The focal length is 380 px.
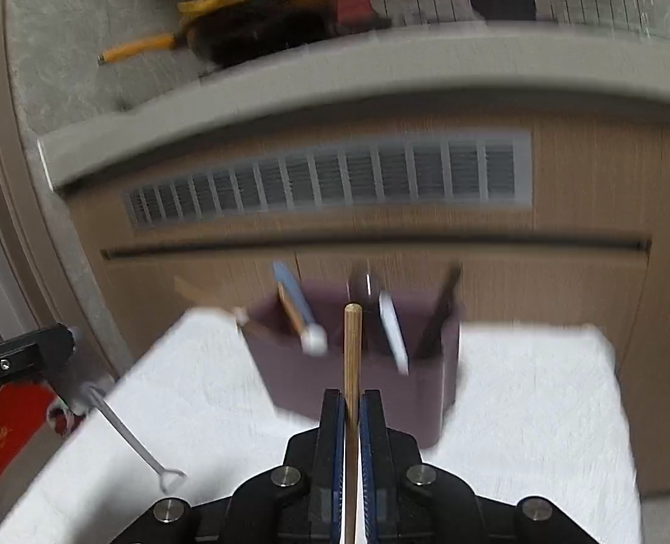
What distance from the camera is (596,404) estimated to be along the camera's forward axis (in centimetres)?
28.1

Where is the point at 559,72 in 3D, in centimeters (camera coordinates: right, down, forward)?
(20.0, -18.7, 26.4)

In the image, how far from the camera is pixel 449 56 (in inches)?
11.69

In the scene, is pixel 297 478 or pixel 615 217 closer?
pixel 297 478

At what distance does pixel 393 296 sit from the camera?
1.089 ft

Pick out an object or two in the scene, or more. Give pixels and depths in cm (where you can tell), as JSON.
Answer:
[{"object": "fork", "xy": [131, 438]}, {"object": "dark purple utensil caddy", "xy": [414, 379], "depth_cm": 25.9}, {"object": "grey counter", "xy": [414, 66], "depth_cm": 31.3}, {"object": "wooden chopstick", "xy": [352, 355], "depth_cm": 11.3}]

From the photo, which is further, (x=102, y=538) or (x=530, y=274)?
(x=530, y=274)

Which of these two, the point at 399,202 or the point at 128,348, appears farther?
the point at 128,348

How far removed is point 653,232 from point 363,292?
0.333 meters

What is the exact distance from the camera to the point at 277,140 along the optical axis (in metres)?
0.423

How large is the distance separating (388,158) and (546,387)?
28.9cm

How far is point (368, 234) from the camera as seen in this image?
44.6 centimetres

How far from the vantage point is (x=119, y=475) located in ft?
1.007

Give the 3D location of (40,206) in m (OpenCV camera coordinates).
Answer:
(-0.569, -0.140, 0.561)

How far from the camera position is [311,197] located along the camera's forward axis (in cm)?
44.4

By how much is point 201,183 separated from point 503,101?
39.0cm

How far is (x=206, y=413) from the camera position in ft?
1.251

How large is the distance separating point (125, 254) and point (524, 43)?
27.25 inches
